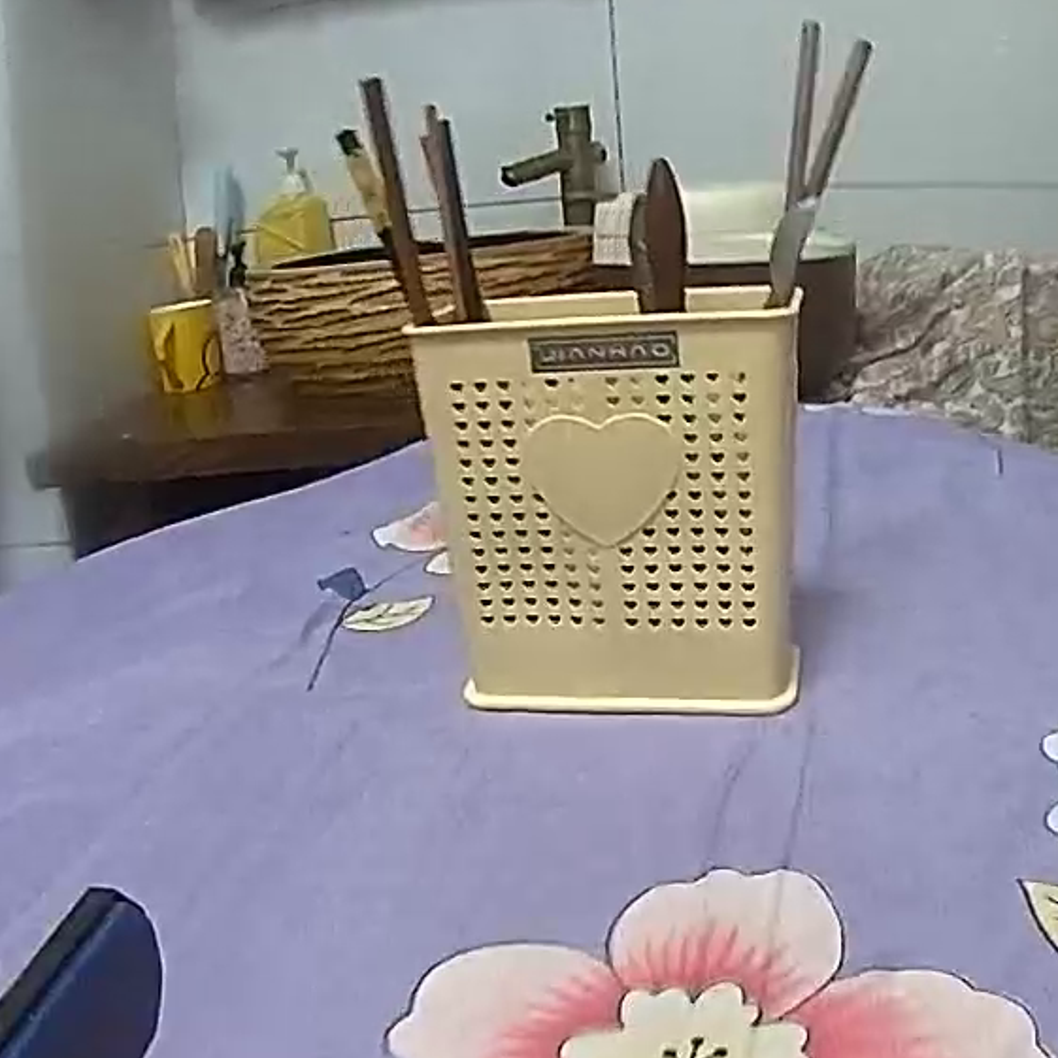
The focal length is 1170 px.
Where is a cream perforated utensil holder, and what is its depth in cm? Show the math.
Pixel: (630, 508)
Endpoints: (442, 499), (791, 499)
Apparent size = 791 − 442 = 349 px
Real size ≈ 13.0 cm
Depth = focal length × real size / apparent size = 1170 × 13.0 / 349 = 43.6 cm
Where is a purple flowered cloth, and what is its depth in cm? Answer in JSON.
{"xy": [623, 857], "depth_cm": 35.9}
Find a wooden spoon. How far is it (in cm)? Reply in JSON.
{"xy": [657, 234], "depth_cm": 40.4}
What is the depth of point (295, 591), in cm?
59.9
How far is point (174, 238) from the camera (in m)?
1.404
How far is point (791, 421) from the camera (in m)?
0.409
